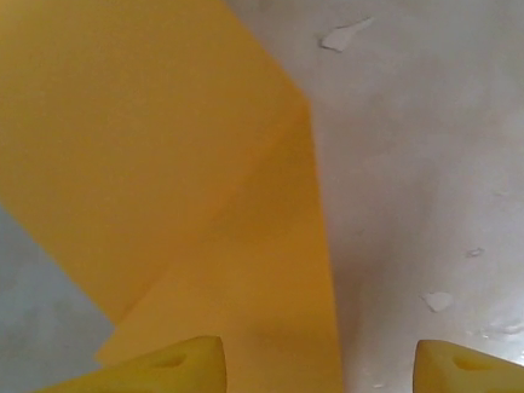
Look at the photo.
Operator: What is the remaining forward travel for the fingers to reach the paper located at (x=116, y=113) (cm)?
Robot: 7.5
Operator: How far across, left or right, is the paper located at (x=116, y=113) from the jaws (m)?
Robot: 0.064 to the left
